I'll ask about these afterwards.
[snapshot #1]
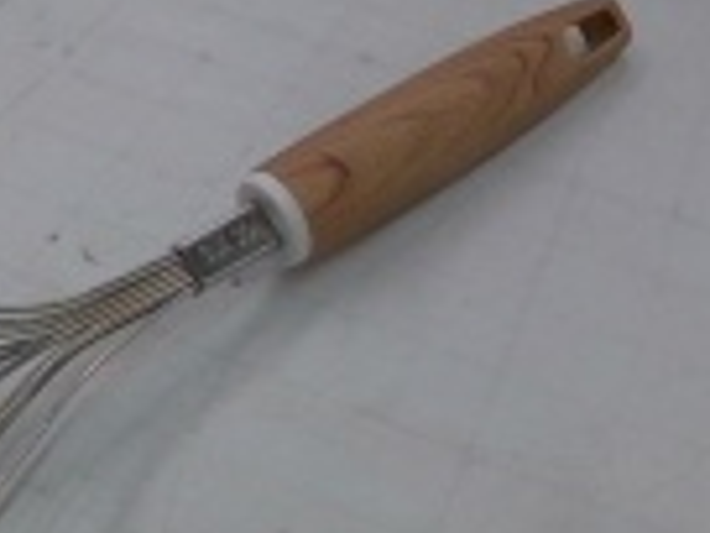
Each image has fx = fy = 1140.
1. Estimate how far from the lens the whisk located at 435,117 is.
24.3 cm.
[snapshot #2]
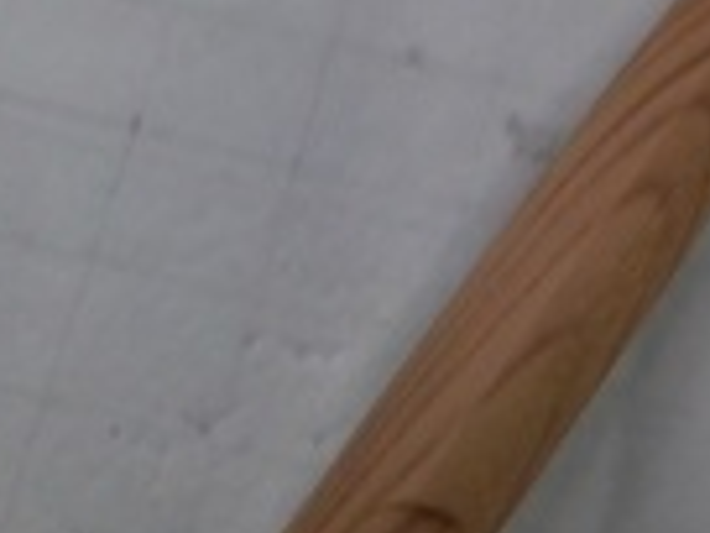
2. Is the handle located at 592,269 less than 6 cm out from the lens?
No.
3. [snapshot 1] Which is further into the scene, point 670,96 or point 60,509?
Point 670,96.
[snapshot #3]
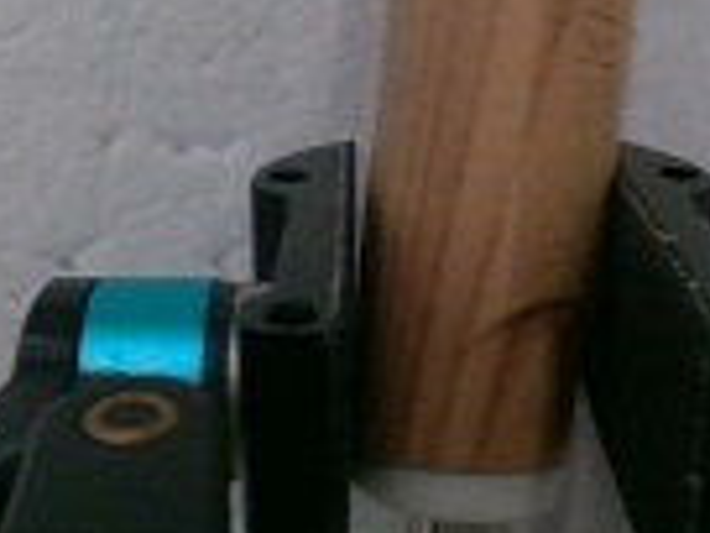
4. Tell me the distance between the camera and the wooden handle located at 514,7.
7.8 cm.
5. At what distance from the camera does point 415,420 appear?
8.0 cm.
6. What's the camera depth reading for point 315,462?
7.1 cm.
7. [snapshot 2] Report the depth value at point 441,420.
12.7 cm.
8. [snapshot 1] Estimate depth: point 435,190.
25.1 cm.
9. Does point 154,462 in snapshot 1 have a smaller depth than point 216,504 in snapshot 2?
No.
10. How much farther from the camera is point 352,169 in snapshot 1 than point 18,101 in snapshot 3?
11.9 cm.
